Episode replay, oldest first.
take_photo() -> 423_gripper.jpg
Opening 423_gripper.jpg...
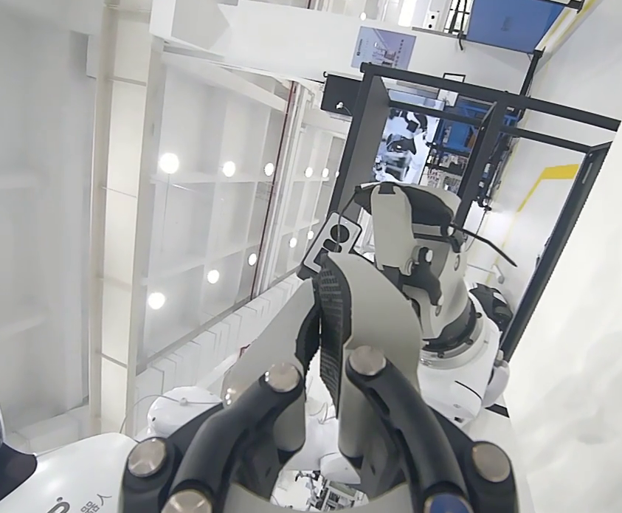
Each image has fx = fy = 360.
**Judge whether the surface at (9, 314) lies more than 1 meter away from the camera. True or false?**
true

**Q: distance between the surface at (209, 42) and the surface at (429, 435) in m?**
3.64

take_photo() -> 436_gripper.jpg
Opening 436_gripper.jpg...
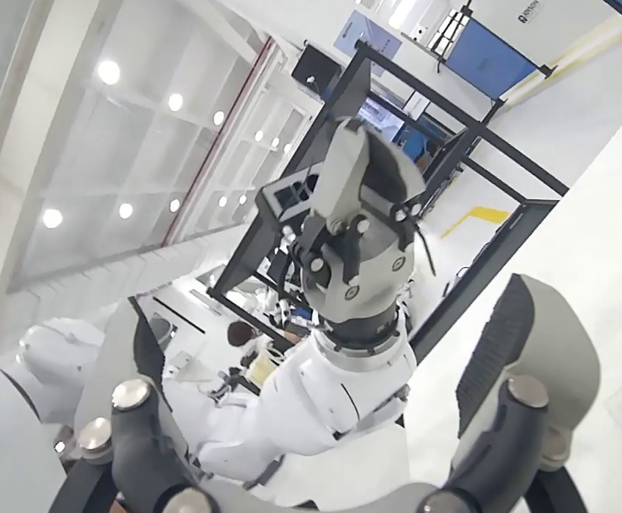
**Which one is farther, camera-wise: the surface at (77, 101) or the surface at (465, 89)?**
surface at (465, 89)

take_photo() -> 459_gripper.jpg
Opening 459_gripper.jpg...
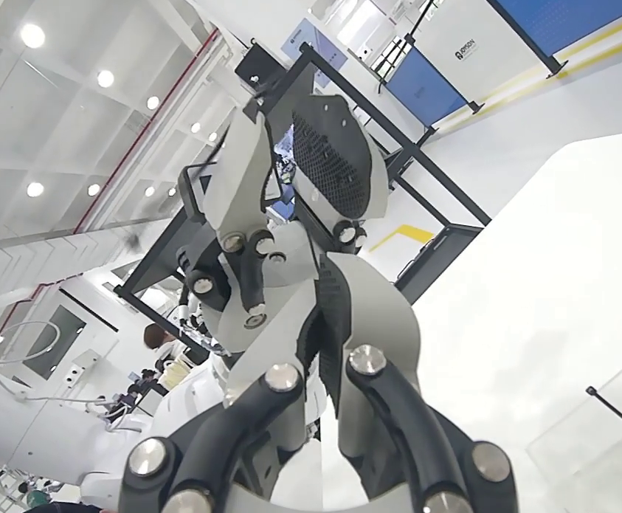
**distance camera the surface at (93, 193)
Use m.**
4.64

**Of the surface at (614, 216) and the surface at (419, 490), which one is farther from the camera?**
surface at (614, 216)

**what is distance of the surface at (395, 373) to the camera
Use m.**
0.08

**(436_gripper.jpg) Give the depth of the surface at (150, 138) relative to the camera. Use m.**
3.95

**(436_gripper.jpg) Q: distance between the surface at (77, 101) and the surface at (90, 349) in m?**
3.05

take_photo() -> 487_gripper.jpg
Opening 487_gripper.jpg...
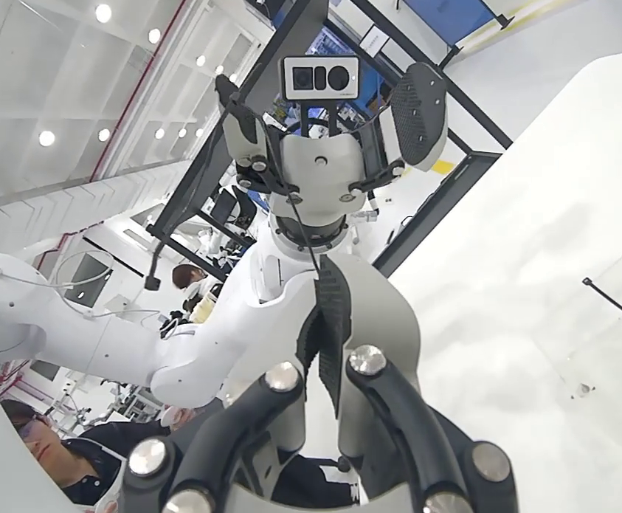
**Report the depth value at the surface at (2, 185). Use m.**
3.67

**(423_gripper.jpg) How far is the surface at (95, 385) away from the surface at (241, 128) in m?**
3.09

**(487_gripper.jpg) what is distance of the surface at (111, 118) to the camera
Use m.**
4.53

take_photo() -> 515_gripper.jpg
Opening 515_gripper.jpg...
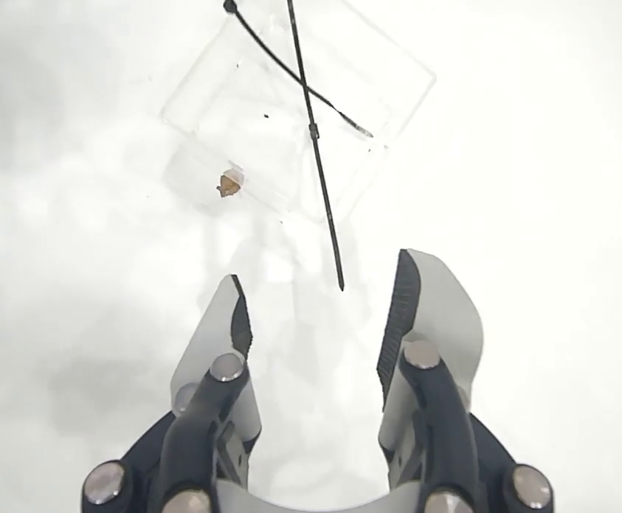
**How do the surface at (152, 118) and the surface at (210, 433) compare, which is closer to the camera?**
surface at (210, 433)

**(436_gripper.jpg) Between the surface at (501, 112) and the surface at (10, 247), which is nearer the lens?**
surface at (10, 247)

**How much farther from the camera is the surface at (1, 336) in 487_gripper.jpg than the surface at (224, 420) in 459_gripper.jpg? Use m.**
0.38

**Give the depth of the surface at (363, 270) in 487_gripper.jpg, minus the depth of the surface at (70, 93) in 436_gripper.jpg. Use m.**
-2.54

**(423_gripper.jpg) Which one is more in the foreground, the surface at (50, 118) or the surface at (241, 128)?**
surface at (50, 118)

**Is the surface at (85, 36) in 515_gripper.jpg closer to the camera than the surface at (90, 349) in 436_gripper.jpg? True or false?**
true

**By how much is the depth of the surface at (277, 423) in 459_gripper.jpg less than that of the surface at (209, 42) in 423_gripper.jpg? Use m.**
2.99

